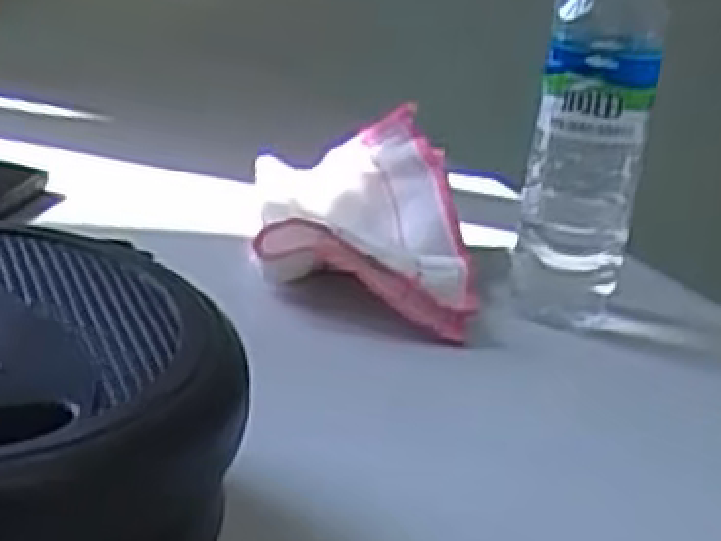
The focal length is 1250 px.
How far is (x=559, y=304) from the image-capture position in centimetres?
70.2

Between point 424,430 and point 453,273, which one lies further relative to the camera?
point 453,273

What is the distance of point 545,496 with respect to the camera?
0.555 meters

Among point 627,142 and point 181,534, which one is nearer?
point 181,534

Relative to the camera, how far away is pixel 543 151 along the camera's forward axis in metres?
0.665

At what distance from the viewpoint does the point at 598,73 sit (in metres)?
0.642

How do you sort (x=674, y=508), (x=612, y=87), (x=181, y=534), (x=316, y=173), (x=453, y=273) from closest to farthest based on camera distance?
(x=181, y=534), (x=674, y=508), (x=612, y=87), (x=453, y=273), (x=316, y=173)

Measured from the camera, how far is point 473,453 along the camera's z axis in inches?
22.31

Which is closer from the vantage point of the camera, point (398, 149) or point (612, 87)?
point (612, 87)

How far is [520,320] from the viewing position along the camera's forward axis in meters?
0.698

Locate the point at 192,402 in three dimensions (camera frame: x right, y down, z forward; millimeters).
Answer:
(-53, 41, 391)

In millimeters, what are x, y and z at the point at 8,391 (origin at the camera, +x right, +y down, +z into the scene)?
(-108, 37, 378)

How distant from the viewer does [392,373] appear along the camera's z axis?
2.033 feet

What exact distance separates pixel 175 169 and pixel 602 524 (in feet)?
1.402

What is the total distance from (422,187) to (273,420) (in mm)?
236

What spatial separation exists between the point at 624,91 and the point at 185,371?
335 millimetres

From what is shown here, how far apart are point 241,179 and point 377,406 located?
303 mm

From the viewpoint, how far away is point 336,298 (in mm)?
680

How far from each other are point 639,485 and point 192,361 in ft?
0.831

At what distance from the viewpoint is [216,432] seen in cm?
40.2

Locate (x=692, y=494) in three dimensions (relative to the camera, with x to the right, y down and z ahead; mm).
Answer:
(148, 100, 570)

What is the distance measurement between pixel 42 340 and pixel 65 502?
0.240 ft

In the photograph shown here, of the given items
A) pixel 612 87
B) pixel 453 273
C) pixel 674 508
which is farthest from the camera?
pixel 453 273
